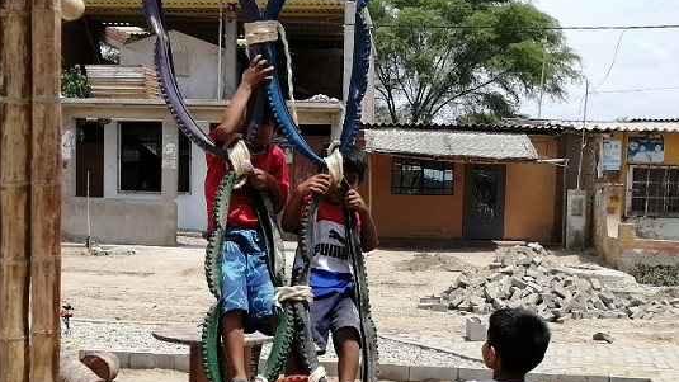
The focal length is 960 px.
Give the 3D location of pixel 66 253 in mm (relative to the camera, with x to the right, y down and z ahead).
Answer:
(-5516, 1256, 19250)

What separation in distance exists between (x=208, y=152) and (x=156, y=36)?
49 cm

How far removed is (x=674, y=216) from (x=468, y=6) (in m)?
13.4

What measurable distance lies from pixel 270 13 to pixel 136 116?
62.1 feet

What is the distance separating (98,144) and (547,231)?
12545mm

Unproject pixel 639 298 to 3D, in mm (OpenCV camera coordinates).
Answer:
(4204, 1518, 13499)

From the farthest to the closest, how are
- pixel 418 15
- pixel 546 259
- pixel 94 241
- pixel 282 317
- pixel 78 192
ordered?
pixel 418 15, pixel 78 192, pixel 94 241, pixel 546 259, pixel 282 317

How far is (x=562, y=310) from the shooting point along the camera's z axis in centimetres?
1252

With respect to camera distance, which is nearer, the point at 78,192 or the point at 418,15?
the point at 78,192

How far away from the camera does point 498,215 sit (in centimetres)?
2417

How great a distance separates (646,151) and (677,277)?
4.75 metres

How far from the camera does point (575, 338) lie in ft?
36.2

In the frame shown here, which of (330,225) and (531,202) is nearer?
(330,225)

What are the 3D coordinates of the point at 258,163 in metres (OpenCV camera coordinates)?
(-0.33, -0.11, 3.87)

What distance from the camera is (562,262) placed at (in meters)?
19.5

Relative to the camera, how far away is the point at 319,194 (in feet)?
12.3

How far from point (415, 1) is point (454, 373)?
26669 mm

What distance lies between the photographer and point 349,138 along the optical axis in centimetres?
374

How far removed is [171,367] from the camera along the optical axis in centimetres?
868

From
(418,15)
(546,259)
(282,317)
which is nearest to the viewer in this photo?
(282,317)

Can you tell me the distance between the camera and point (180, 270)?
16684mm

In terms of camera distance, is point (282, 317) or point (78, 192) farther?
point (78, 192)

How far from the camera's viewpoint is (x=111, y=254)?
62.7 feet
